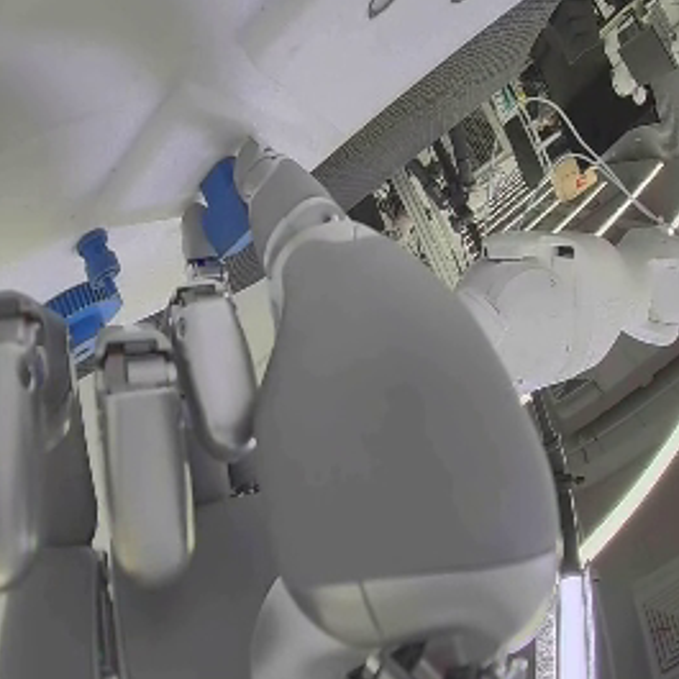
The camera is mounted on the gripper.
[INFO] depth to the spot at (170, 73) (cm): 7.0
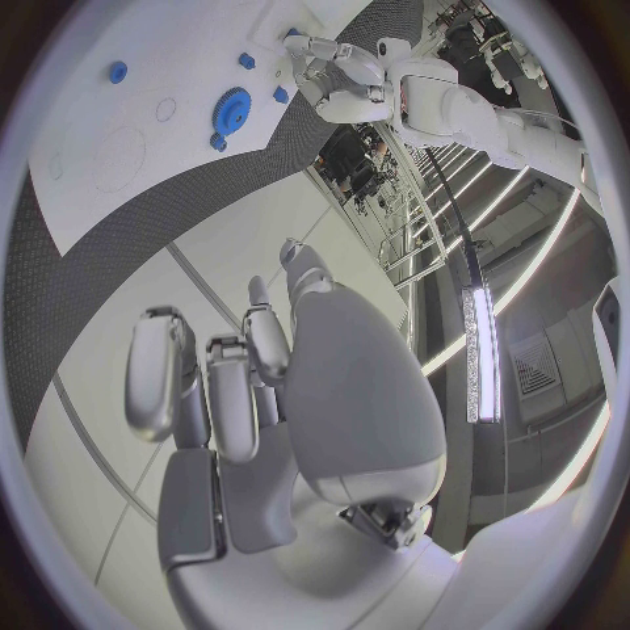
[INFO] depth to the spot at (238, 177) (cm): 34.8
